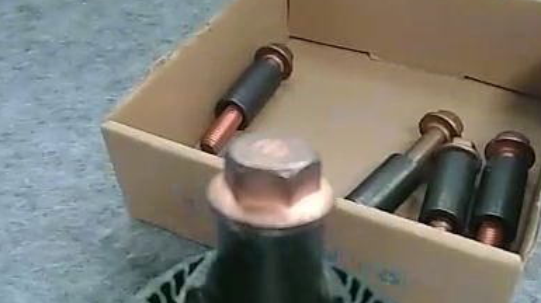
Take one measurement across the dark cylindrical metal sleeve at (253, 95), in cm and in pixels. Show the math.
Actual span ≈ 1.8 cm
Edges: (236, 80), (265, 105)
Span in the image = √((265 - 236)² + (105 - 80)²) = 38 px
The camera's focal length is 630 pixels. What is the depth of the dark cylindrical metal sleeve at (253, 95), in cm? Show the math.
Depth = focal length × actual span / span in the image = 630 × 1.8 / 38 = 29.8 cm
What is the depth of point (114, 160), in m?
0.24
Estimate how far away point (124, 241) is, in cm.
25.6
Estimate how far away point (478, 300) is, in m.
0.20
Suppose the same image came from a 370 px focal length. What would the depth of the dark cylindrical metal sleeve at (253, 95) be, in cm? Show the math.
Depth = focal length × actual span / span in the image = 370 × 1.8 / 38 = 17.5 cm
